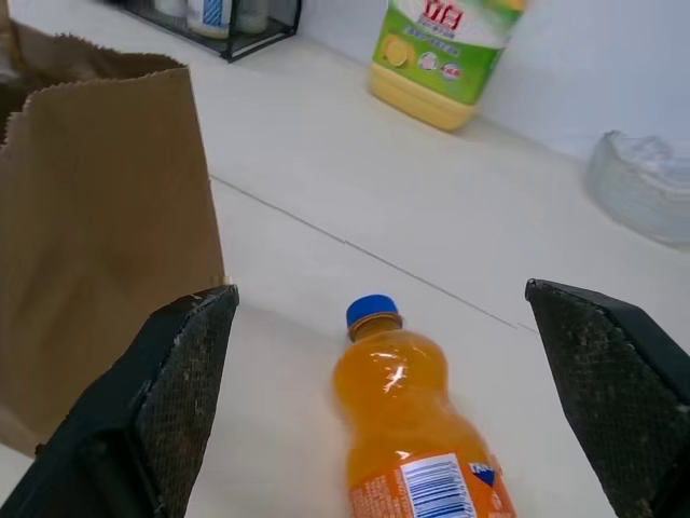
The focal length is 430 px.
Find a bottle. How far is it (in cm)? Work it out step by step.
Position in the image: (439, 48)
Edges: (385, 18), (492, 70)
Size in pixels = √((492 − 385)² + (70 − 18)²) = 119 px
Physical size ≈ 13.5 cm
Distance from the camera = focal length × physical size ÷ size in pixels = 430 × 13.5 ÷ 119 = 48.8 cm
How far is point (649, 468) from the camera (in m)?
0.06
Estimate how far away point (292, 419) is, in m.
0.21
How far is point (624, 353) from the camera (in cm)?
6.8
